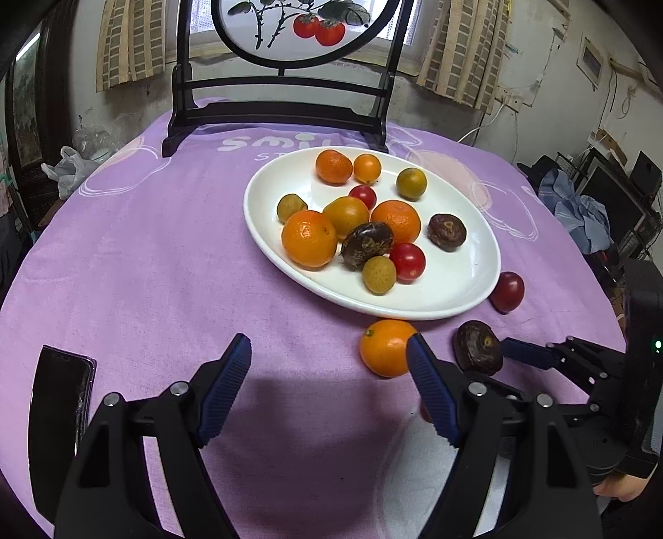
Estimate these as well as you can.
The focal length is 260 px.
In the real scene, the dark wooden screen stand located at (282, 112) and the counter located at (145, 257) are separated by 319 mm, point to point.
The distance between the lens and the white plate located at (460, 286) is 208 mm.
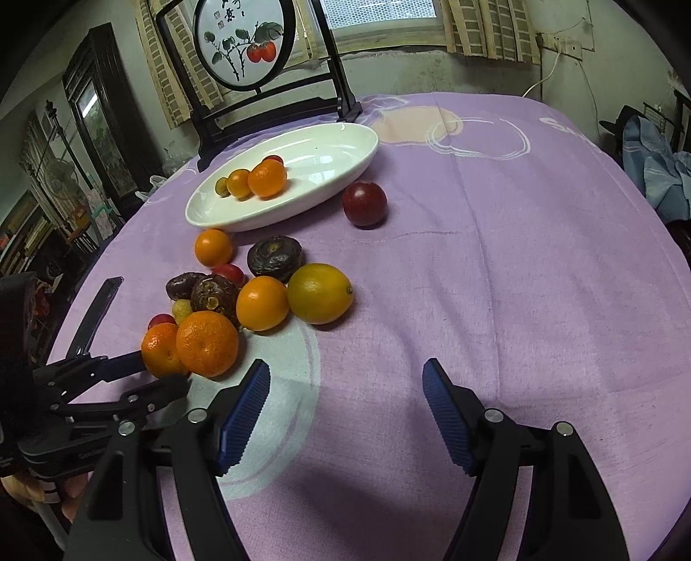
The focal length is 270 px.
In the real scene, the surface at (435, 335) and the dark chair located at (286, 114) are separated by 516 mm, point to point.
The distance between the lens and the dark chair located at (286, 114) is 438 mm.
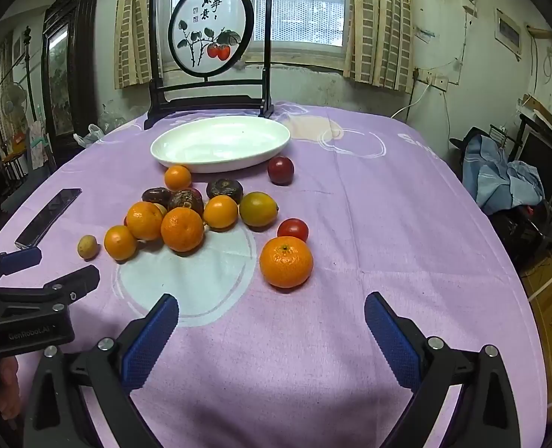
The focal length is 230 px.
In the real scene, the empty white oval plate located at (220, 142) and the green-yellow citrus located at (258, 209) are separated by 259 mm, point to point.
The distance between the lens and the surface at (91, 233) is 234 mm.
